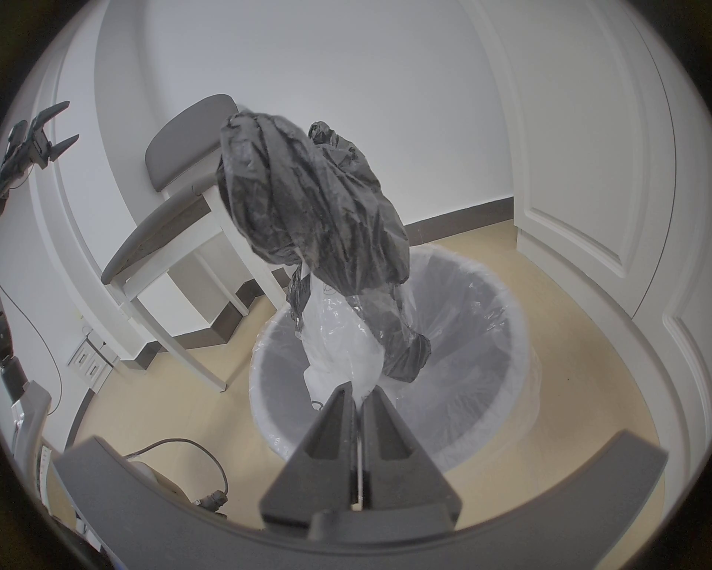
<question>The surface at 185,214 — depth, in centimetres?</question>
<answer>Estimated at 23.7 centimetres.</answer>
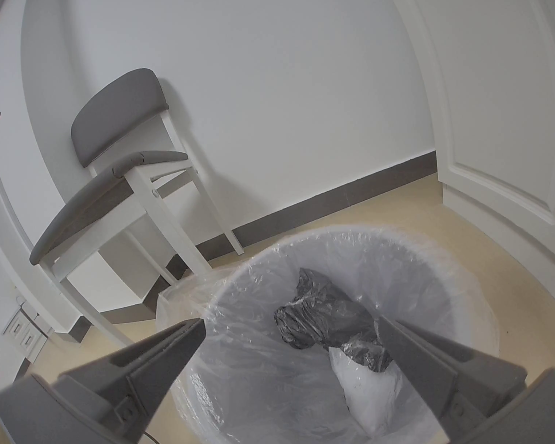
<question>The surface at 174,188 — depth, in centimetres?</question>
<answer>Estimated at 59.0 centimetres.</answer>
